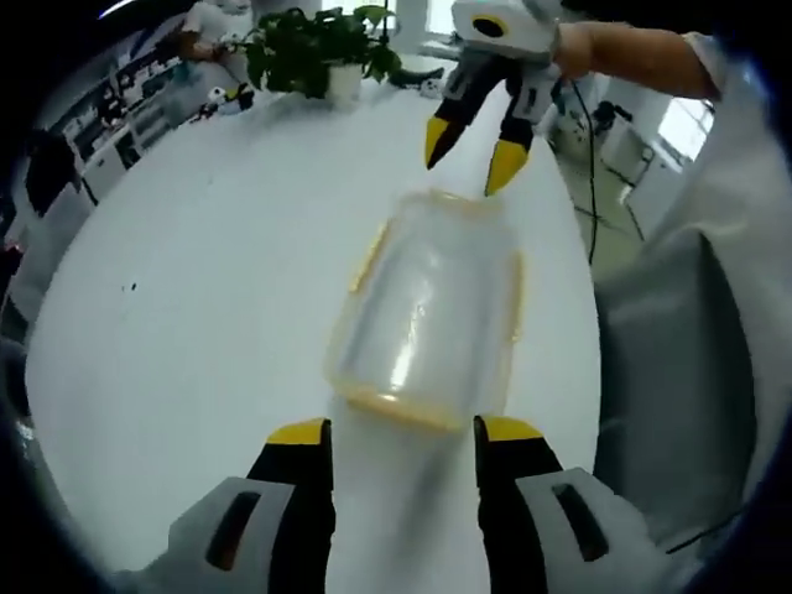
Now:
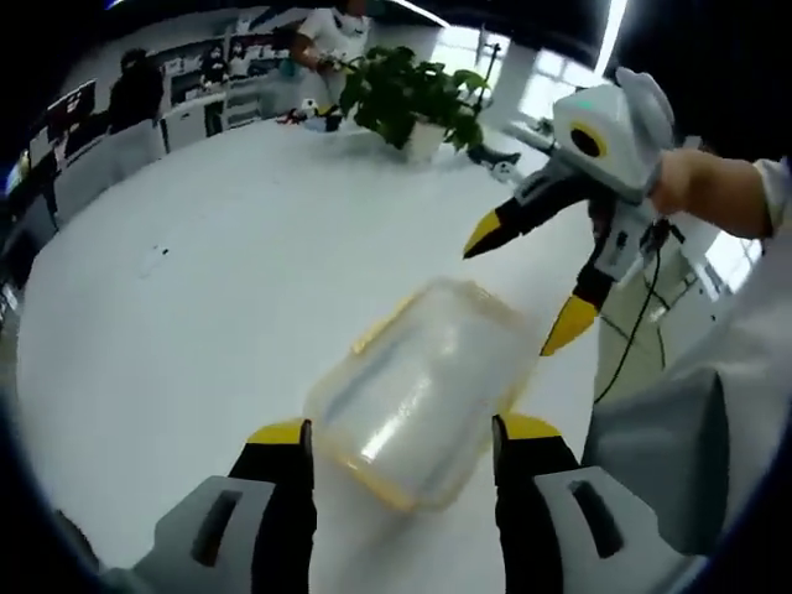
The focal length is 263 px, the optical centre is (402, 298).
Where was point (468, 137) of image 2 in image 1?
[386, 66]
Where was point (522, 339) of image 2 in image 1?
[502, 230]
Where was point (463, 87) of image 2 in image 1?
[367, 21]
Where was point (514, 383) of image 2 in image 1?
[509, 271]
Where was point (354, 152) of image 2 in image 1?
[279, 118]
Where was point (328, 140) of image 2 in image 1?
[249, 117]
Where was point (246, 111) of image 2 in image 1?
[157, 130]
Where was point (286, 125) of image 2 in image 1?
[201, 121]
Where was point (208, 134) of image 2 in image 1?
[128, 167]
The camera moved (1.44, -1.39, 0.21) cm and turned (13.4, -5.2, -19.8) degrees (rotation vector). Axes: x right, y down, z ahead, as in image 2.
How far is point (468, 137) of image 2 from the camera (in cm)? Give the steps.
In image 1: (386, 66)
Lens distortion: too large to triangulate
Depth by eye ≈ 51.9 cm
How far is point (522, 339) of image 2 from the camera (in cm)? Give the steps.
In image 1: (502, 230)
Lens distortion: too large to triangulate
Depth by eye ≈ 29.8 cm
